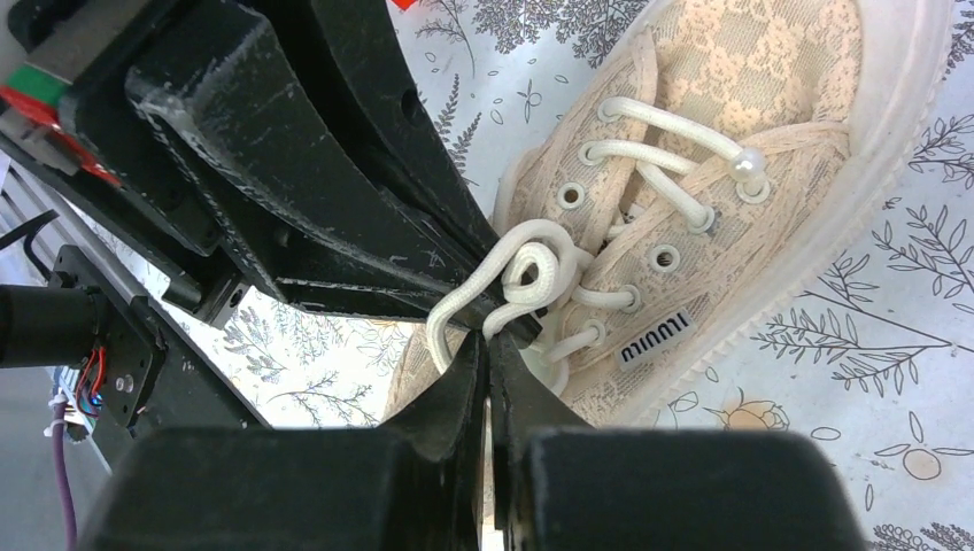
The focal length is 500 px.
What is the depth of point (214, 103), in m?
0.073
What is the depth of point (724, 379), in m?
0.184
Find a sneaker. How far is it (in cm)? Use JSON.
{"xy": [701, 184], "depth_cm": 14.2}
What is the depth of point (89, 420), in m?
0.414
